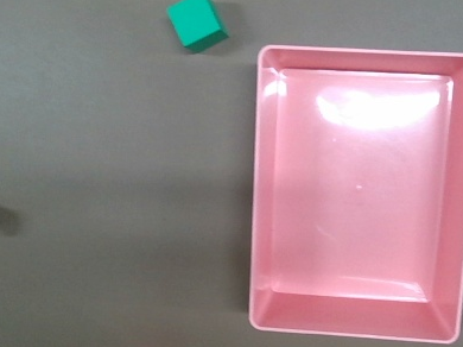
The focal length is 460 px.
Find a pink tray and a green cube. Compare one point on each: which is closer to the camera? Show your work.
Pink tray: pixel (366, 152), depth ≈ 59.1 cm
Green cube: pixel (195, 18), depth ≈ 53.3 cm
Comparison: 53.3 < 59.1
Closer: green cube
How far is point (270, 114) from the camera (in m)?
0.56
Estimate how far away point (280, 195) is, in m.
0.61
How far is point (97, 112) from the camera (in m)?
0.61
